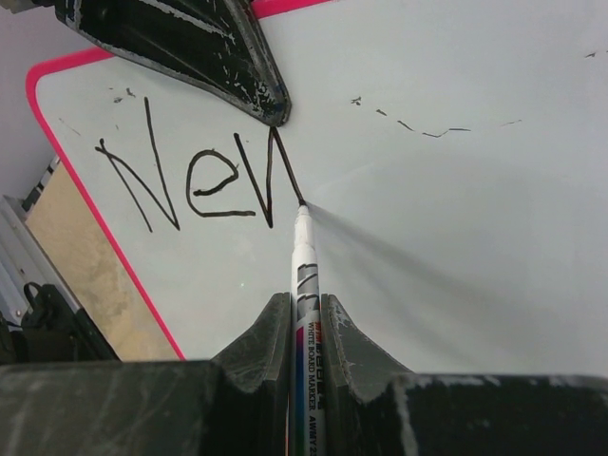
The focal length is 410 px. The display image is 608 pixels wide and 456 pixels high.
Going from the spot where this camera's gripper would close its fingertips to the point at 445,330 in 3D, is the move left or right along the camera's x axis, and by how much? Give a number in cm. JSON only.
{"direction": "right", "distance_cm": 6.4}

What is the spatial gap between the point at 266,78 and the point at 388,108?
0.046 metres

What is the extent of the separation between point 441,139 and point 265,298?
13.2 cm

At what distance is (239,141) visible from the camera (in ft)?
0.581

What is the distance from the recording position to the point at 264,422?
0.062 meters

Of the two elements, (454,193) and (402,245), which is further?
(402,245)

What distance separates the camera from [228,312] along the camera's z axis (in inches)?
10.03

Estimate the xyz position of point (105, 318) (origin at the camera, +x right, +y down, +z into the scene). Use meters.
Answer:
(-0.230, 0.105, 0.479)

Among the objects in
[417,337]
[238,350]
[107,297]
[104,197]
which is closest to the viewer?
[238,350]

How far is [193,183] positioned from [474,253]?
5.31 inches

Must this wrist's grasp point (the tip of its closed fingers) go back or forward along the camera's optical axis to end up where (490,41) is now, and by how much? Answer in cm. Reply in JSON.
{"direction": "back", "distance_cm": 2.4}

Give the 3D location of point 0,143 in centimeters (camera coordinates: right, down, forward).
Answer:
(-42.5, -11.8, 58.3)

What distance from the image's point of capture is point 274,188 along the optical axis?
0.187m

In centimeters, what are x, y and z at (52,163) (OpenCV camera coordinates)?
(-37.5, -9.6, 61.9)

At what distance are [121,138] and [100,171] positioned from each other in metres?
0.032

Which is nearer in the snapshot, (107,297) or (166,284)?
(166,284)

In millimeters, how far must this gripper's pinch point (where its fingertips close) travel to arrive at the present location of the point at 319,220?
50

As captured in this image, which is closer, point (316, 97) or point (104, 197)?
point (316, 97)

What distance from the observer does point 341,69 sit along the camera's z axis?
14.6 cm

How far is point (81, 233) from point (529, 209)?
0.529 meters

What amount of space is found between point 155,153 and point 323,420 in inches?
6.20

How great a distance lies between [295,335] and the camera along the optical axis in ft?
0.388

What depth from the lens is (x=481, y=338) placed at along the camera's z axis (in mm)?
183

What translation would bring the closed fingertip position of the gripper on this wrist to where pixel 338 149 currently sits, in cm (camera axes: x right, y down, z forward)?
(1.2, -5.9, 1.6)

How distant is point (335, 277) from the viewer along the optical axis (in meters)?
0.201

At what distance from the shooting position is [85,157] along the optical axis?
0.227 m

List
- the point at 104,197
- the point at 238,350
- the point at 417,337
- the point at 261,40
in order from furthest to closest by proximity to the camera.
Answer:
the point at 104,197 > the point at 417,337 > the point at 261,40 > the point at 238,350
